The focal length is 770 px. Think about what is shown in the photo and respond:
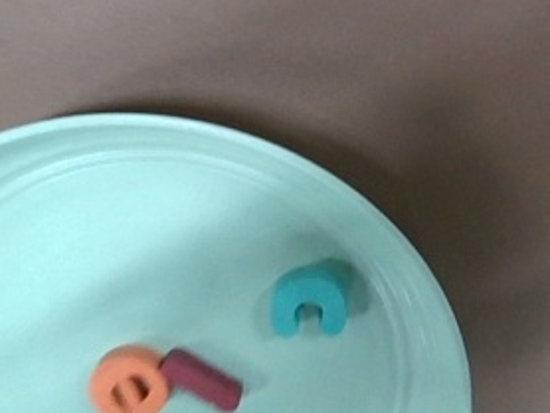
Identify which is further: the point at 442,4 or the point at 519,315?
the point at 519,315

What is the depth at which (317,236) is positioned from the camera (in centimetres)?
23.8

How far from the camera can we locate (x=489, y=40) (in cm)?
22.1

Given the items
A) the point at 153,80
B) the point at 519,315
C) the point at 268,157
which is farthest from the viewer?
the point at 519,315

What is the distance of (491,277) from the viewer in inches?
9.84

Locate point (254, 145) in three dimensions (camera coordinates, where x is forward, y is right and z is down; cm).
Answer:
(20.7, -0.5, -1.7)

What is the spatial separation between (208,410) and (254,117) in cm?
10.2

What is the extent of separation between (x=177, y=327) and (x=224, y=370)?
2.2cm

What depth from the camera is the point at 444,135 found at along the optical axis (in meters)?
0.23

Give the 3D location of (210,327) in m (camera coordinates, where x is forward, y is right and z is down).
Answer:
(0.256, -0.020, 0.039)

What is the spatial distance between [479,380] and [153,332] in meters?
0.11

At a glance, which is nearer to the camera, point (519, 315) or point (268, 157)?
point (268, 157)

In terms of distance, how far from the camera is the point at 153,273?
250 mm

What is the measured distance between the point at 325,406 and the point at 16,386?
101 mm

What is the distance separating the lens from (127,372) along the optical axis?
0.26m

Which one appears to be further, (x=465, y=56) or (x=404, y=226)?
(x=404, y=226)

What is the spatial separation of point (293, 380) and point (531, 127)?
11.4 centimetres

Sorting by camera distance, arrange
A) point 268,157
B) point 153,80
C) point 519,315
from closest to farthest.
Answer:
point 268,157 → point 153,80 → point 519,315

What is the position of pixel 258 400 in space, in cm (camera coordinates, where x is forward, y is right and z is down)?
(26.4, -0.5, 6.5)

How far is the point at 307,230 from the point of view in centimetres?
23.8

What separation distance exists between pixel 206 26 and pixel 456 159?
86mm

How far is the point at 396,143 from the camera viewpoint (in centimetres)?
23.5

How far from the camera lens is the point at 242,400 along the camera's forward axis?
0.869 feet
